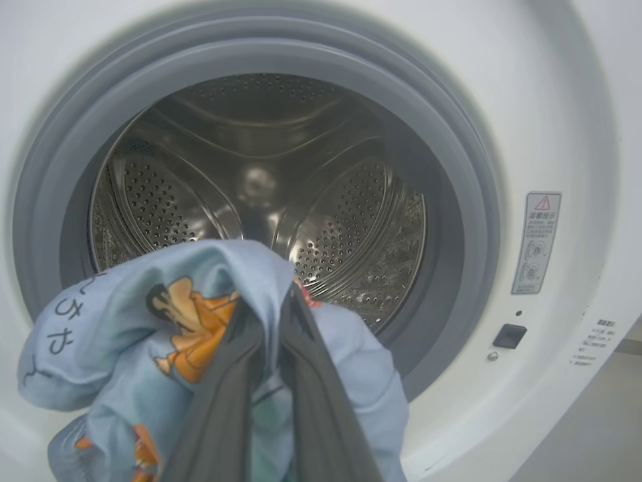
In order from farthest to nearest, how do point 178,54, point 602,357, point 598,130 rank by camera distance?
point 602,357 → point 598,130 → point 178,54

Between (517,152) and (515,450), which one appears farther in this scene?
(515,450)

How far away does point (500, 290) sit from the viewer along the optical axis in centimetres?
25.1

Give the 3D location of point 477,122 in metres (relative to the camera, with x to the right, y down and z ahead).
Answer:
(0.089, -0.068, 0.194)

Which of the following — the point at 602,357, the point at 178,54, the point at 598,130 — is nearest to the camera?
the point at 178,54

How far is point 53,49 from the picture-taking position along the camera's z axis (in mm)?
132

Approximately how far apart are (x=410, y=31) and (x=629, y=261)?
22.0 cm

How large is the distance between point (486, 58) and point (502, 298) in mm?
165

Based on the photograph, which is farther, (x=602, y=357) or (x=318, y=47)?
(x=602, y=357)

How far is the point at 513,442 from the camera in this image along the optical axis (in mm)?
305

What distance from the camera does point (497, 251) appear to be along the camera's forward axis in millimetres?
235

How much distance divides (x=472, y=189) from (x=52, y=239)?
25.4 cm

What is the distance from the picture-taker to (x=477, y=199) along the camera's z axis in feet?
0.694

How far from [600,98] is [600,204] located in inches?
2.72

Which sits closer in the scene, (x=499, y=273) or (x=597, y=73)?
(x=597, y=73)

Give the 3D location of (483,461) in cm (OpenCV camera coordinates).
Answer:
(14.6, 20.0, 30.9)

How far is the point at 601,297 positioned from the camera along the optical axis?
0.820ft

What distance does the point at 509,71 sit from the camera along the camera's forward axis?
18.4 centimetres

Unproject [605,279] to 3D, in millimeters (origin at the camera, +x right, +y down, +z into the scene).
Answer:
(198, 27, 244)

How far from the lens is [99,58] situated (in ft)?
0.454

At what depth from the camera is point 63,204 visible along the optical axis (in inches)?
6.54

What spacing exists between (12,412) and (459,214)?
349 mm
